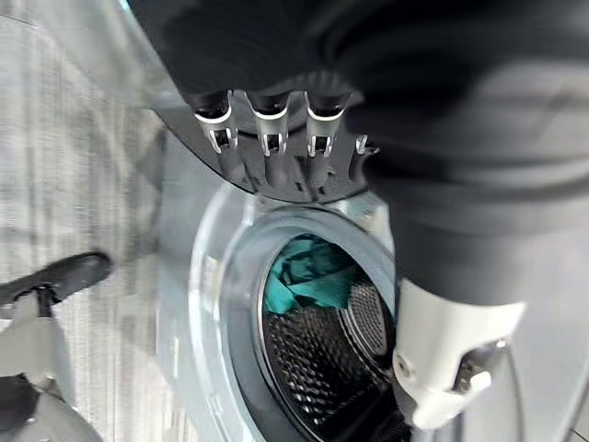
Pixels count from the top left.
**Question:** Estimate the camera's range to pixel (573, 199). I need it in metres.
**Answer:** I'd say 0.053 metres.

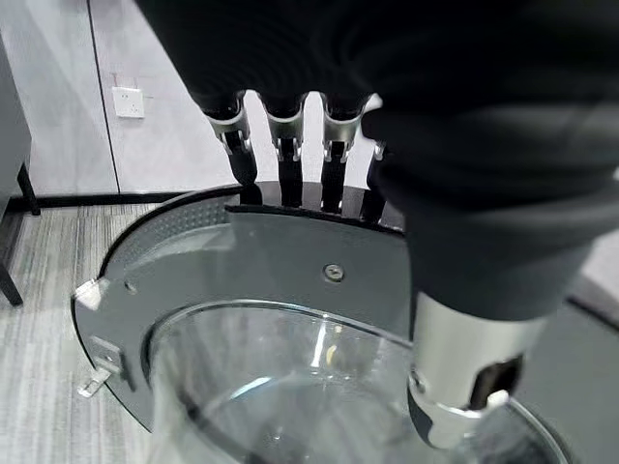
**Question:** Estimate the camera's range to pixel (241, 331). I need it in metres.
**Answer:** I'd say 0.183 metres.

